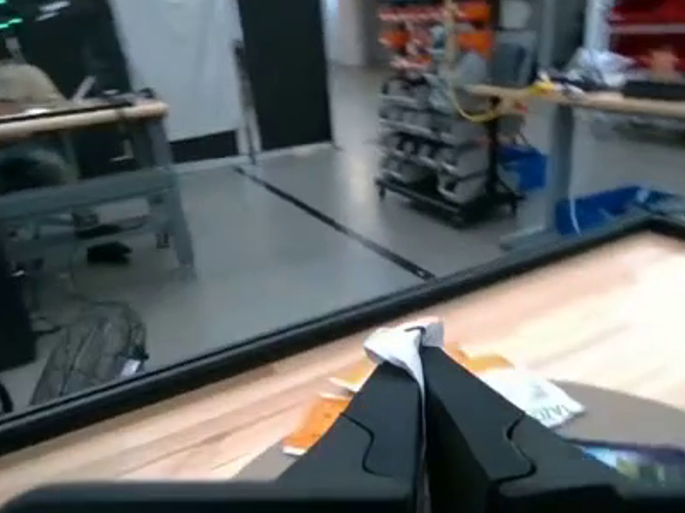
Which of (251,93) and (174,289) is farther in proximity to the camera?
(251,93)

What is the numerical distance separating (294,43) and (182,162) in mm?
1343

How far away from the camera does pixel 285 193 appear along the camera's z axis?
4.055 m

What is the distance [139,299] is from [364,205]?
5.303 ft

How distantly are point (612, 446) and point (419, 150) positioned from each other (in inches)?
119.76

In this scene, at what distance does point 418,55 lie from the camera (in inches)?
123.44

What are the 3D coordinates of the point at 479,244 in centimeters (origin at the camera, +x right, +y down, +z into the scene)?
(71.7, -6.2, 287.6)

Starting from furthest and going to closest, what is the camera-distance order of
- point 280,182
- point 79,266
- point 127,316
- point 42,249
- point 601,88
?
point 280,182, point 79,266, point 42,249, point 601,88, point 127,316

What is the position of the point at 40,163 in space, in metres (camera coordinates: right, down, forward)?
(-1.594, -0.488, 3.013)

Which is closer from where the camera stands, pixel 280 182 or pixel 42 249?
pixel 42 249

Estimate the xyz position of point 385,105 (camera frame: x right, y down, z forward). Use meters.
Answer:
(0.267, -0.928, 3.453)

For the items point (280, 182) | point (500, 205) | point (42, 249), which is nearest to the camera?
point (42, 249)

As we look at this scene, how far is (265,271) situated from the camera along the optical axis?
9.046 ft

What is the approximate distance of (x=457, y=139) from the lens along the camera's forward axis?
2916 mm

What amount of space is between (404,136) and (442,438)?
3423 mm

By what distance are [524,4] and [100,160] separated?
2340 mm

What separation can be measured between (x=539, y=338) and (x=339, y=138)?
5020mm

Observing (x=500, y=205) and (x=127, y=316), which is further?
(x=500, y=205)

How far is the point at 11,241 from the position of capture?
2.676m

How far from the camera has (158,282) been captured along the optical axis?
2730 millimetres

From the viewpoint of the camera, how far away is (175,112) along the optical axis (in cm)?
448.4

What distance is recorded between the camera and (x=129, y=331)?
129.2cm

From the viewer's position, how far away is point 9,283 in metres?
2.040
